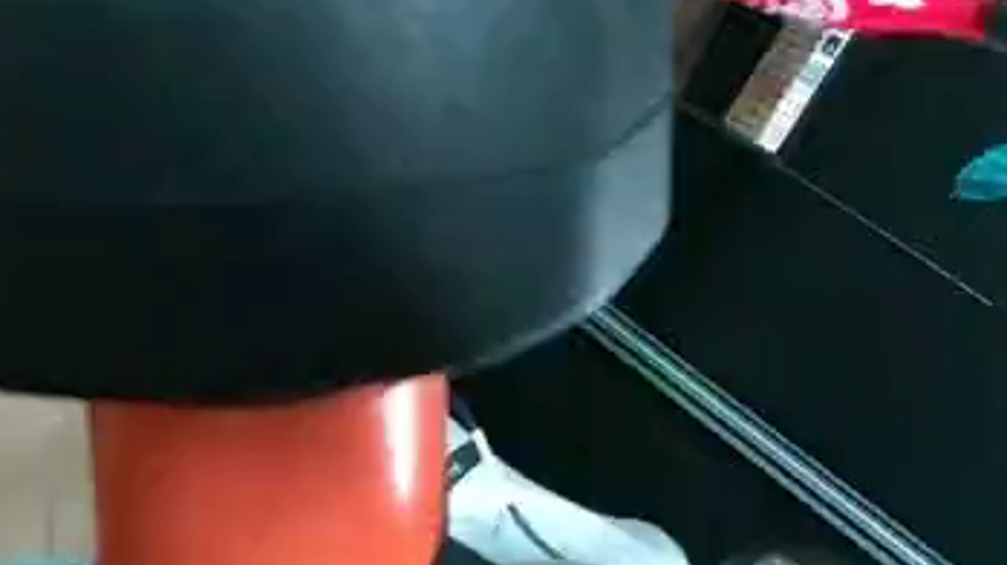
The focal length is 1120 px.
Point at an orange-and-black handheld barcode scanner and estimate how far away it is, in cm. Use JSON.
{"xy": [252, 119], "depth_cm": 6.7}
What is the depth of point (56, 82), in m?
0.067
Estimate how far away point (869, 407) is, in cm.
129.9
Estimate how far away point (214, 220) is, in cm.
6.9
